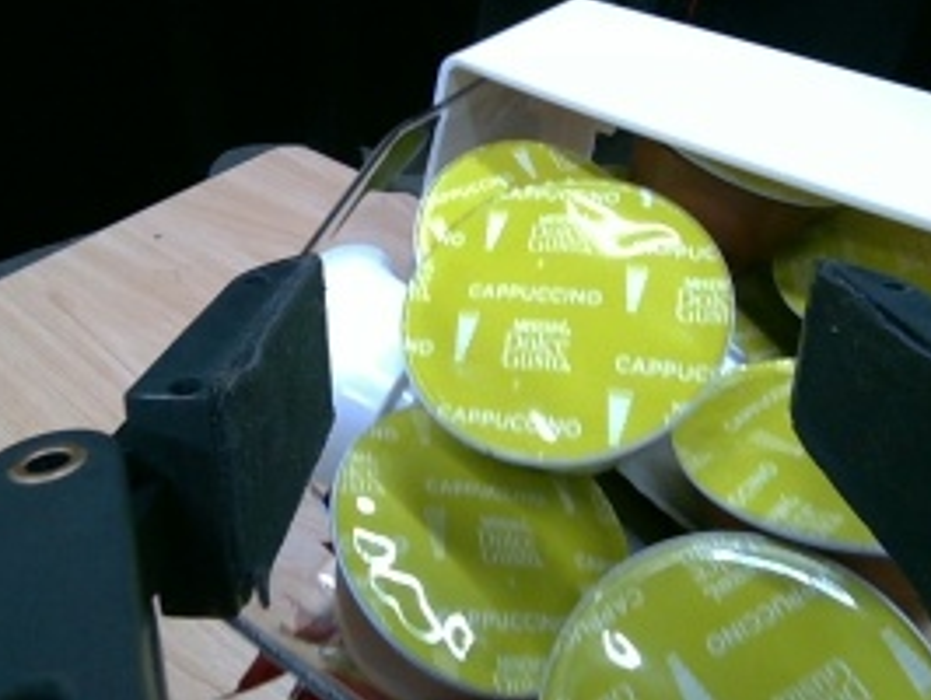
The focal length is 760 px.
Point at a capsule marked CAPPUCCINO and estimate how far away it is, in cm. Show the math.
Location: (565, 295)
Edges: (418, 256), (704, 381)
Apparent size = √((704 − 418)² + (381 − 256)²) = 312 px
Actual size ≈ 5.3 cm
Depth = focal length × actual size / apparent size = 760 × 5.3 / 312 = 12.9 cm
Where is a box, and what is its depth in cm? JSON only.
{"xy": [845, 127], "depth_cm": 16.1}
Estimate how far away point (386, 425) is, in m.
0.130
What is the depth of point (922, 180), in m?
0.145
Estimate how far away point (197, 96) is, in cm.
127.0
